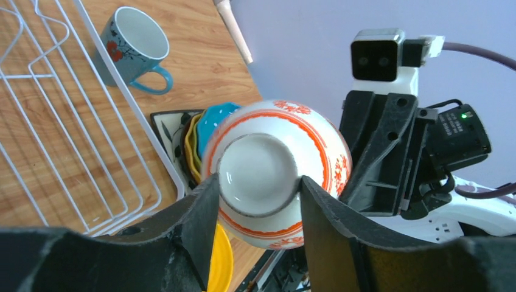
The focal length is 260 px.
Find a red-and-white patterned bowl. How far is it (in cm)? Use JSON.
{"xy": [276, 143], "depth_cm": 14.5}
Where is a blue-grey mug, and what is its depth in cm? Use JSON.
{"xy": [124, 44], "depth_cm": 33.6}
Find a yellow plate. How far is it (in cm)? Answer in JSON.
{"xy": [221, 267], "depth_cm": 38.8}
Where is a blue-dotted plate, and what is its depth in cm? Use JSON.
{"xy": [217, 112], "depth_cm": 48.7}
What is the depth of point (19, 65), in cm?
32.1
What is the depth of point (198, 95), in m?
0.576
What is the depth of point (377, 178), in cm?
21.4
